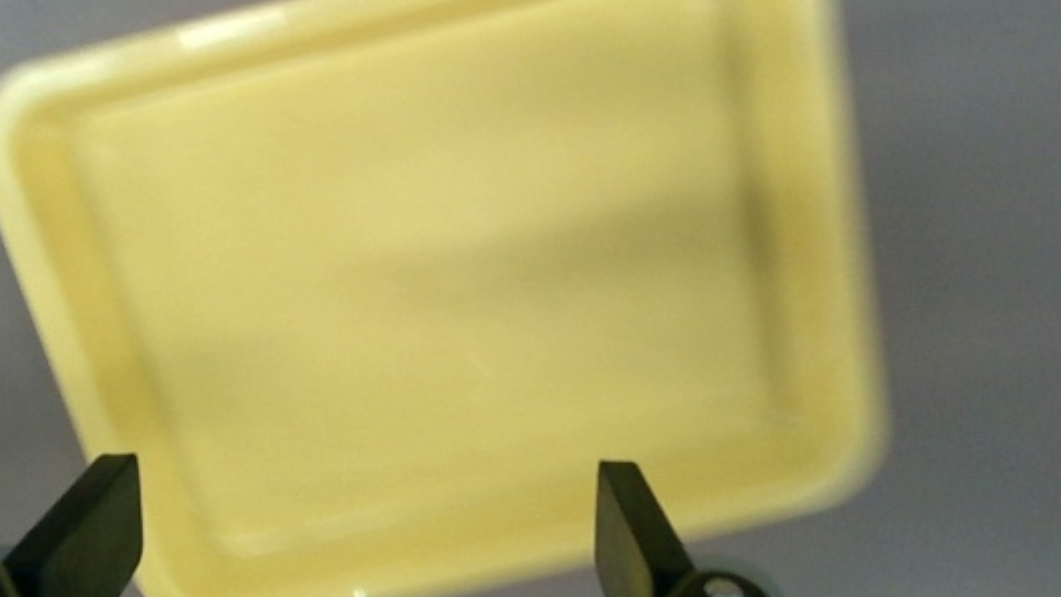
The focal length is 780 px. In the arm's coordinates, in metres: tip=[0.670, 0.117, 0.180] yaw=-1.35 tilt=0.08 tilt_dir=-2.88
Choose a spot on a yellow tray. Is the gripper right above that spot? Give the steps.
Yellow tray: pixel (388, 250)
Spot straight below the gripper: (397, 246)
Error right in the image ~ -0.003 m
Error up in the image ~ -0.001 m
Image right, in the arm's axes = (cos(yaw), sin(yaw)) = (cos(-1.35), sin(-1.35)) = (0.219, -0.976)
Image up, in the arm's axes = (-sin(yaw), cos(yaw)) = (0.976, 0.219)
Move = error right * image right + error up * image up = -0.003 * (0.219, -0.976) + (-0.001) * (0.976, 0.219) = (-0.002, 0.003) m
New position = tip + move = (0.670, 0.117) + (-0.002, 0.003) = (0.668, 0.120) m
Length of the move = sqrt((-0.002)**2 + 0.003**2) = 0.004 m
Lined up (within 0.02 m)? 0.004 < 0.02, so yes
